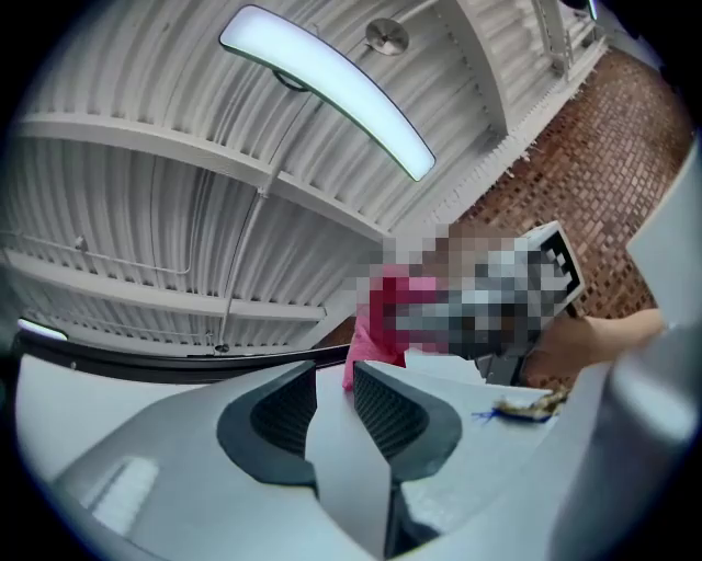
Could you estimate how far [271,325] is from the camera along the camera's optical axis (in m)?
2.421

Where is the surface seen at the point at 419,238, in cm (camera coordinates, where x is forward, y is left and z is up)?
(150.2, -62.4, 39.7)

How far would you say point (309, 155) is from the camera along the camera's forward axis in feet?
3.010

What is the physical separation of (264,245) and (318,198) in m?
0.656

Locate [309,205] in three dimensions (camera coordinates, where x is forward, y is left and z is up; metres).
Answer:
(1.042, 0.298, 0.502)

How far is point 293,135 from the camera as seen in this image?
65.2 centimetres

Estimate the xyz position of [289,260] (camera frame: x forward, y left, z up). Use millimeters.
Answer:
(1563, 640, 193)

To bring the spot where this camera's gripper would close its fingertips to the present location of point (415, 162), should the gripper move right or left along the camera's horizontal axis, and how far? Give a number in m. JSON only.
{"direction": "right", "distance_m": 0.339}

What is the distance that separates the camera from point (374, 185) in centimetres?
126.9

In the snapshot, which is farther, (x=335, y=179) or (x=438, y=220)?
(x=438, y=220)

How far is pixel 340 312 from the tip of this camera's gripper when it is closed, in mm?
2032

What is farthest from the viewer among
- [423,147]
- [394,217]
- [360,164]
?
[394,217]

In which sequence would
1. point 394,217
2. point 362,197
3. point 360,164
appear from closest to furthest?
1. point 360,164
2. point 362,197
3. point 394,217

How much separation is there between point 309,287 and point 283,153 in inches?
61.21

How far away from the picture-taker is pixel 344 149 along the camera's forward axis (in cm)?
96.2

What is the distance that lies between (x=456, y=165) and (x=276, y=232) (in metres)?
1.825

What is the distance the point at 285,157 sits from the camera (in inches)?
28.00

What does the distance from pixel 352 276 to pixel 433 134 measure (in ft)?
5.752

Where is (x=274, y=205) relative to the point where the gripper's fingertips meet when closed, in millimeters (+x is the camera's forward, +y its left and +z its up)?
(981, 589, 600)

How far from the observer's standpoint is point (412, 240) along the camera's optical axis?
154.7 centimetres

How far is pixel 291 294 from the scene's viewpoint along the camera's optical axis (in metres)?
2.004

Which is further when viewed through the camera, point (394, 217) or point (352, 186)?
point (394, 217)

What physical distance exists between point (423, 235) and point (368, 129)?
3.564ft

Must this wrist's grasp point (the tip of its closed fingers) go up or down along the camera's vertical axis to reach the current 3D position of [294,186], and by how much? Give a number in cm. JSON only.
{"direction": "up", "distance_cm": 62.4}

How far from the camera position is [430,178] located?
1358mm

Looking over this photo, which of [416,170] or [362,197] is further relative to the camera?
[362,197]

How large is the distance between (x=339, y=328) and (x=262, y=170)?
6.004ft
